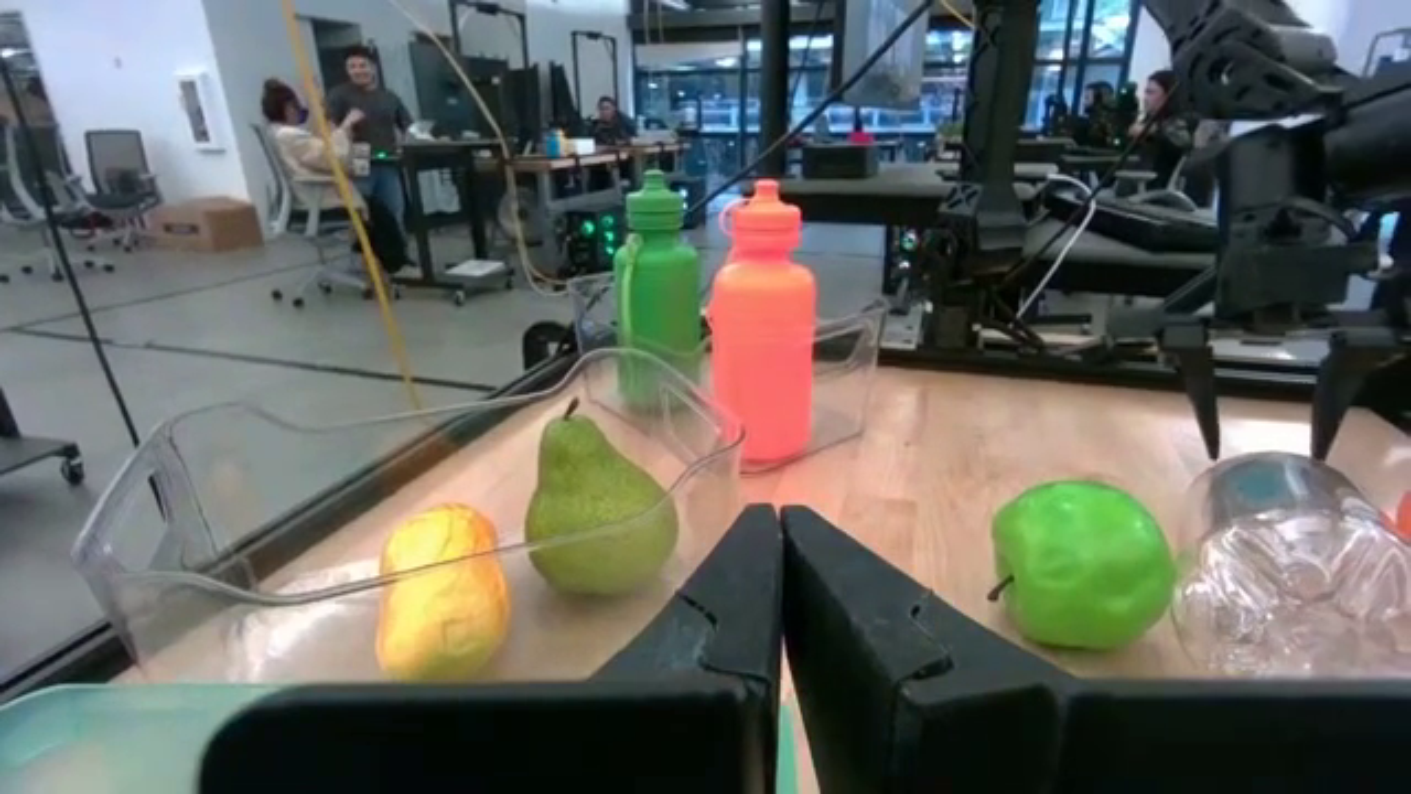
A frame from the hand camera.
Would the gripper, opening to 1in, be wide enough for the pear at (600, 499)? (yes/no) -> No.
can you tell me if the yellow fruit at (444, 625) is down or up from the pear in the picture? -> Down.
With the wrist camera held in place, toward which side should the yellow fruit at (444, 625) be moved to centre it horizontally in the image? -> Right.
